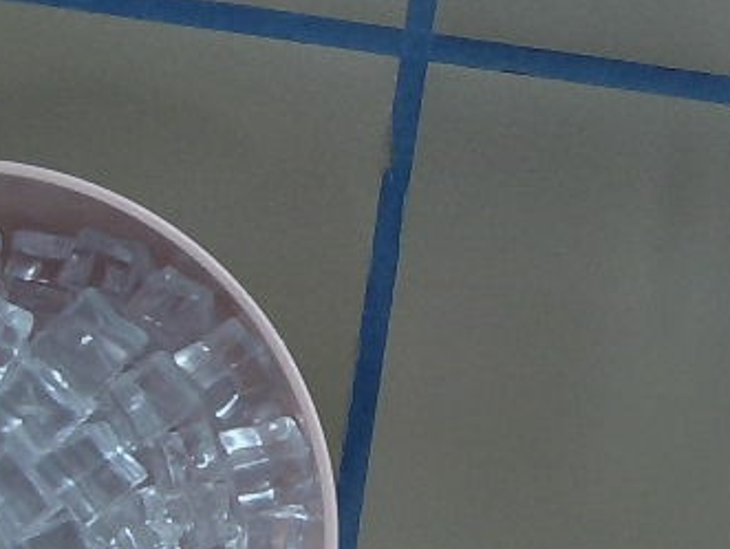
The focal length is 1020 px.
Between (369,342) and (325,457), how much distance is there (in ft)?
0.30

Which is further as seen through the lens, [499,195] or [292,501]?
[499,195]

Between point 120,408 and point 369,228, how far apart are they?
0.11 meters

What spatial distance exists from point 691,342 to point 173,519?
7.46 inches

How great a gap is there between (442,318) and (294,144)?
0.08m

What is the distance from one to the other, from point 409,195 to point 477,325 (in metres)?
0.05

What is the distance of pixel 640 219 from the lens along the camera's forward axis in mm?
363

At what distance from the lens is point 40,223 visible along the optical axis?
0.32m

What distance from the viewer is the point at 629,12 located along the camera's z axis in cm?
36.6

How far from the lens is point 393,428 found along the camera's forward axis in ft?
1.20

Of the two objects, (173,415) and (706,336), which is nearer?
(173,415)

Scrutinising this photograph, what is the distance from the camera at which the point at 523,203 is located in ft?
1.20

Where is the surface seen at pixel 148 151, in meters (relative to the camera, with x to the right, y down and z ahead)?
(-0.077, -0.044, 0.375)

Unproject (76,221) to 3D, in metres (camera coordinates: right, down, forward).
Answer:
(-0.086, -0.016, 0.314)

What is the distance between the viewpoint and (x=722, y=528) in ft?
1.17

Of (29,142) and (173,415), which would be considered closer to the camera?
(173,415)

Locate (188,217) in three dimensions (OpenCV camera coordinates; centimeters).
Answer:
(-6.3, -2.0, 37.3)

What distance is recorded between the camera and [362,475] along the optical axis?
36.5cm

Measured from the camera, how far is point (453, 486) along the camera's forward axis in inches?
14.30

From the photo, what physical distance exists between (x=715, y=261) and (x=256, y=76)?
17.7 centimetres

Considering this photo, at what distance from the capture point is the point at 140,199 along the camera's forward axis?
0.38 m
